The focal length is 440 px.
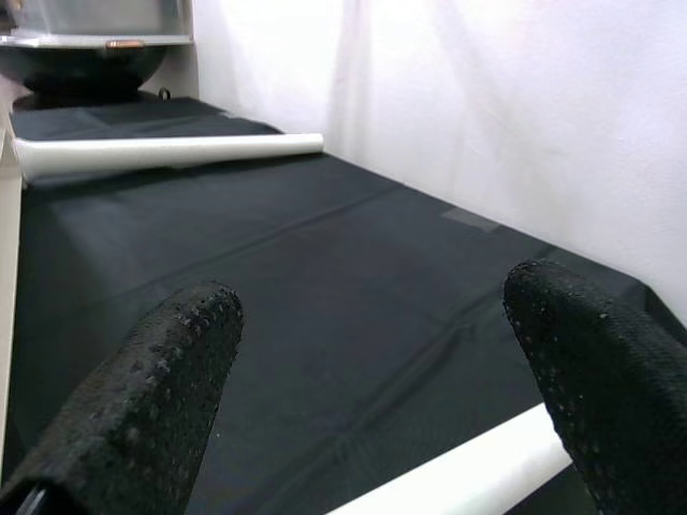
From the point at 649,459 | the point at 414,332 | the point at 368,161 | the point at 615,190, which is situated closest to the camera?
the point at 649,459

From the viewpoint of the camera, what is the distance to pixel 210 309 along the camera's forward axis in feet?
0.275

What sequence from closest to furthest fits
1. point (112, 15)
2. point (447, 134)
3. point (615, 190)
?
point (615, 190), point (447, 134), point (112, 15)

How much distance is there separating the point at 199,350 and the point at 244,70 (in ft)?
2.744

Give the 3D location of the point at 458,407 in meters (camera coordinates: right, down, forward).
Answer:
(0.066, 0.089, 0.263)

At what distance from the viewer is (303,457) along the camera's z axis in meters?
0.226

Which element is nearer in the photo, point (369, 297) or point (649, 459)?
point (649, 459)

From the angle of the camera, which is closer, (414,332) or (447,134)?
(414,332)

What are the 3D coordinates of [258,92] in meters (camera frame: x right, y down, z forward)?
(-0.167, -0.307, 0.801)

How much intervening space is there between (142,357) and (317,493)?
0.176m

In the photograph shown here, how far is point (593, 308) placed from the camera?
7.5 cm

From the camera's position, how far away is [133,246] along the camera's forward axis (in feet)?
1.307

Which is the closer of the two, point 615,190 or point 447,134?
point 615,190

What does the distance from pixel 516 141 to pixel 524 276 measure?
43.0 cm

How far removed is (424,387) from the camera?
0.274 m

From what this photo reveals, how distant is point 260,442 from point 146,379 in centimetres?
18.9

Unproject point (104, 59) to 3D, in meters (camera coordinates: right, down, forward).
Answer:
(-0.476, -0.391, 0.843)

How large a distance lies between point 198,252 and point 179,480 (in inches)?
13.83

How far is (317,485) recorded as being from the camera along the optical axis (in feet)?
0.703

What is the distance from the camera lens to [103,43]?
0.817m

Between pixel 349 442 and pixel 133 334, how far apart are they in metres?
0.189

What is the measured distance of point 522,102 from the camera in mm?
460

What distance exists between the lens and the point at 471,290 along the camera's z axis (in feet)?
1.247
